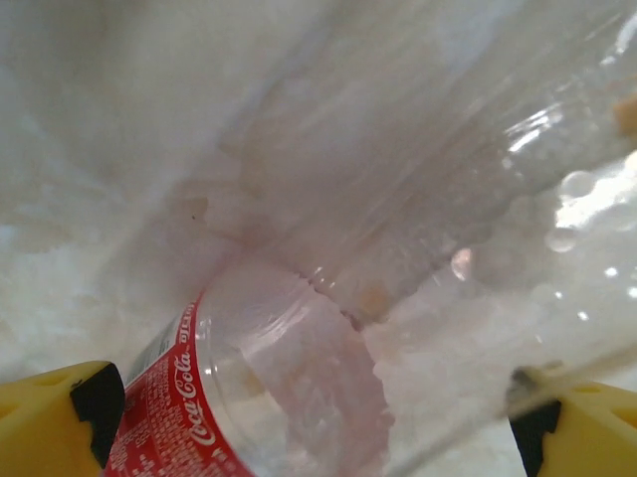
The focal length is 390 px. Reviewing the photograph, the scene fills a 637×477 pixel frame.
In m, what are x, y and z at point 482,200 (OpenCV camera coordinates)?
(0.044, -0.011, 0.101)

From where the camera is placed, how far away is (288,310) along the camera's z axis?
0.118 m

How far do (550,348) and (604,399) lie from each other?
0.047 metres

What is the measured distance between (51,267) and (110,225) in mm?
38

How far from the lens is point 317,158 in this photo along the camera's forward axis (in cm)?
10.5

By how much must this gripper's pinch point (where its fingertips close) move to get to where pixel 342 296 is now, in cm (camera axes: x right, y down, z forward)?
(0.9, -1.7, 3.0)

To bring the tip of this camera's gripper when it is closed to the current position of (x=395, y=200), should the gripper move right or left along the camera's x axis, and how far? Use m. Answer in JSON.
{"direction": "right", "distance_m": 0.022}

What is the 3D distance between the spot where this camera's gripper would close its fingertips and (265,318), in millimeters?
27

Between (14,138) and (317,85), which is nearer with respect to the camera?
(317,85)

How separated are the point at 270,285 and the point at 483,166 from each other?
68 mm

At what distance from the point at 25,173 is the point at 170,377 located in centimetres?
9.0

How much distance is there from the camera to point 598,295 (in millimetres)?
106

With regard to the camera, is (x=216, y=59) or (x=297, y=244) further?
(x=297, y=244)

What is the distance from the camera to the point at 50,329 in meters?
0.164

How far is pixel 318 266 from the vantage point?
0.121 metres

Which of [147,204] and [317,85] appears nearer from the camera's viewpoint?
[317,85]

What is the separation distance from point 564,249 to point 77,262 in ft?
0.518

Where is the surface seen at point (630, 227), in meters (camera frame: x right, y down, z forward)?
(0.079, -0.004, 0.096)

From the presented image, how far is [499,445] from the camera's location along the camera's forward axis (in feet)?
0.463

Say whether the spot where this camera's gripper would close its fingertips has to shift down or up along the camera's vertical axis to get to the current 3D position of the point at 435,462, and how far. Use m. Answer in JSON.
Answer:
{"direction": "down", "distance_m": 0.053}

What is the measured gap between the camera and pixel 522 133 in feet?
0.300

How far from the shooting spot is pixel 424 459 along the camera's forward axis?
0.153 metres

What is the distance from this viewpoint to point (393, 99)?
0.094 m

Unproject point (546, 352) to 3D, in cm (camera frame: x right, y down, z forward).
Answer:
(7.2, 3.4, 11.8)

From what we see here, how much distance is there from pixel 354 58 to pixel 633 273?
9.1cm
